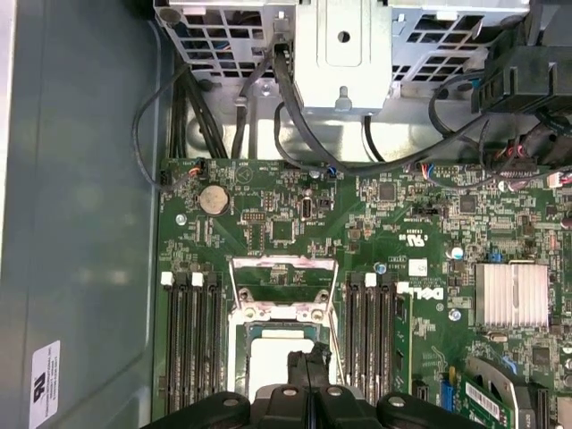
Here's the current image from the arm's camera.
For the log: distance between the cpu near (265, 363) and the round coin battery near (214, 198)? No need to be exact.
approximately 5 inches
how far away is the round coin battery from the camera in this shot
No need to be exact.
approximately 10 inches
